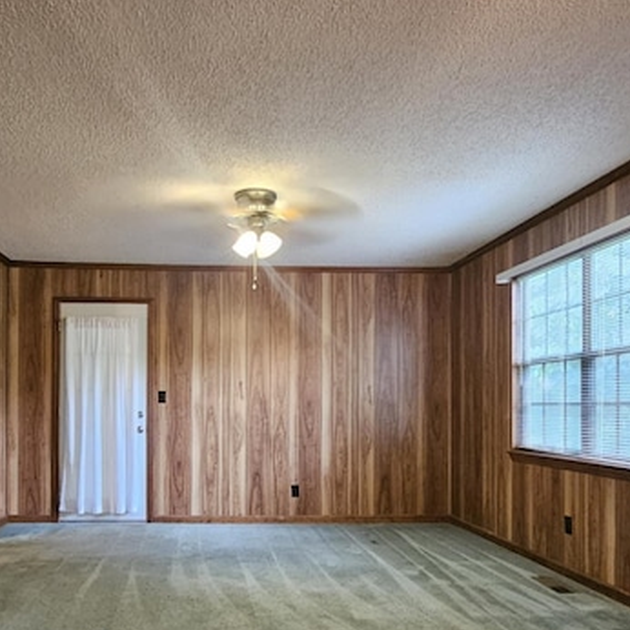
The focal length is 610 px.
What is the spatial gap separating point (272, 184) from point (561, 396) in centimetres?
237

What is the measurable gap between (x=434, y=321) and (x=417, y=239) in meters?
1.22

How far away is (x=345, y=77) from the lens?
100 inches

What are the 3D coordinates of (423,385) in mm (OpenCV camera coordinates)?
(985, 695, 5973)

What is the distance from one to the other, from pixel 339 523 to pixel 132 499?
1.96 meters

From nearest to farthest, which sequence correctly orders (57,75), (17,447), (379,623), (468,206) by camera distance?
1. (57,75)
2. (379,623)
3. (468,206)
4. (17,447)

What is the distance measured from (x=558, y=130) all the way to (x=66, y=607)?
133 inches

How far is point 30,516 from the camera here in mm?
5153

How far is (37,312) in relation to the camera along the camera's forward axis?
17.8ft

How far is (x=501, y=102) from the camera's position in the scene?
113 inches

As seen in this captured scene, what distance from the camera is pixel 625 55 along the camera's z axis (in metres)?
2.56

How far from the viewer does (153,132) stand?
290 cm

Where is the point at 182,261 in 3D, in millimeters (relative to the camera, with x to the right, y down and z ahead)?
(-1219, -470, 5528)

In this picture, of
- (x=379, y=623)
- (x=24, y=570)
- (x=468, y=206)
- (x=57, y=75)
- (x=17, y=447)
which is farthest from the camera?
(x=17, y=447)

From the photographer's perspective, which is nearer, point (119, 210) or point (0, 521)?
point (119, 210)

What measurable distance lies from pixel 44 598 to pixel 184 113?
2.60 m

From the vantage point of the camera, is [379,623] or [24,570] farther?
[24,570]

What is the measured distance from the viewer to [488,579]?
3813 millimetres

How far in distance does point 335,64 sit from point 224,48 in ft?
1.41

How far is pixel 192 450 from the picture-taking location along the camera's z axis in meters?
5.51

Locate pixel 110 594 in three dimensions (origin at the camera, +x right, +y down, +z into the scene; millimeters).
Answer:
(-1147, 1573, 3140)

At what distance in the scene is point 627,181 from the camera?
376 centimetres

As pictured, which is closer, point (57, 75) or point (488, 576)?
point (57, 75)
